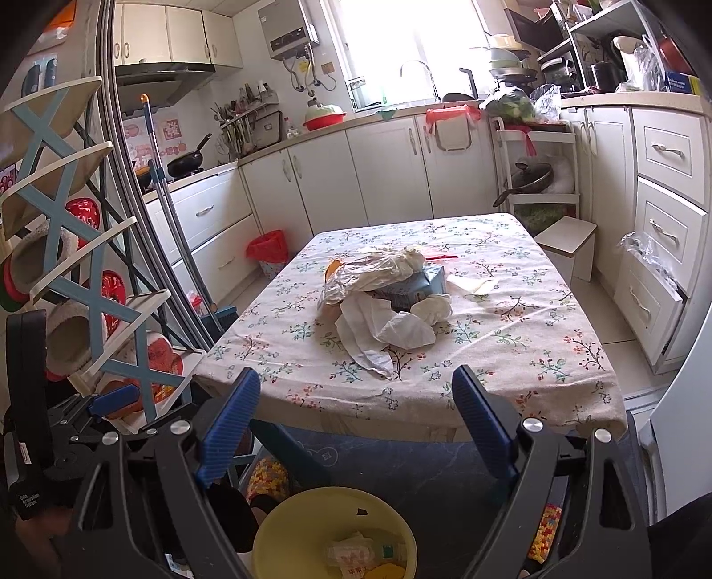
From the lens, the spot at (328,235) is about 675 mm away.
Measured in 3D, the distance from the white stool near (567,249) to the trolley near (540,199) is 391 mm.
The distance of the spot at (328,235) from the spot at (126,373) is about 553 mm.
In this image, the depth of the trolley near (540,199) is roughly 924 mm.
